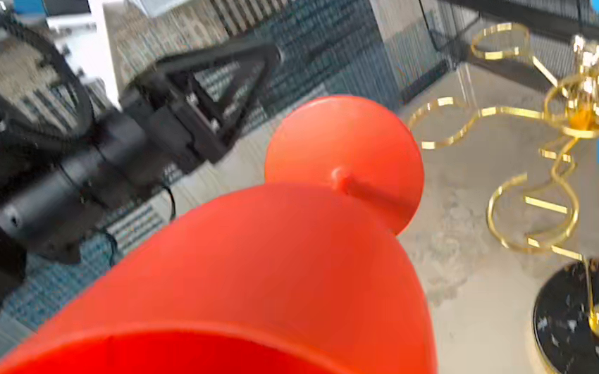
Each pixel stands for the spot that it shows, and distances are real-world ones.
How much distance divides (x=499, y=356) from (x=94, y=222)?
0.40 metres

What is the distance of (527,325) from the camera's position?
1.637 ft

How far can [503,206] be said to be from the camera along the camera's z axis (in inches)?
24.51

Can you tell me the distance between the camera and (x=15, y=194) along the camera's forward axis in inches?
14.68

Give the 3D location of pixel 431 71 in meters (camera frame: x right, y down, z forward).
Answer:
(0.277, -0.228, 0.960)

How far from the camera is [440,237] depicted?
638 mm

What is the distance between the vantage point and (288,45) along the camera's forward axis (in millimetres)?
804

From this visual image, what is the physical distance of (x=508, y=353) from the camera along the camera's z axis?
1.610ft

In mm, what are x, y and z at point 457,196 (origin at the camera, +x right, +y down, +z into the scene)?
(233, 15, 673)

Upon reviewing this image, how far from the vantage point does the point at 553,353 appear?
447 millimetres

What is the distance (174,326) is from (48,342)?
0.02m

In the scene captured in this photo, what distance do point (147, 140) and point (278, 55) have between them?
103 millimetres

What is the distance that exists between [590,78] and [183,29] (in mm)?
592

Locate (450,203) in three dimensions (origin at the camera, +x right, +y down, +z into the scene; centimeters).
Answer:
(22.1, 2.4, 67.0)

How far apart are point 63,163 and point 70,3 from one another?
0.10 m

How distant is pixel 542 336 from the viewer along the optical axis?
0.46 m

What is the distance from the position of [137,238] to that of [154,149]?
488 mm

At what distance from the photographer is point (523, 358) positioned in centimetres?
47.9
